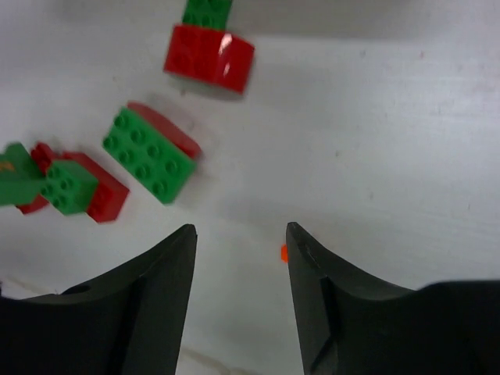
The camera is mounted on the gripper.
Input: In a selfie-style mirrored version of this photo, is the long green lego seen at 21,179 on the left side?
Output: No.
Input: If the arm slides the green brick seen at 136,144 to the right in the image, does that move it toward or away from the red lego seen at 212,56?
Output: Toward.
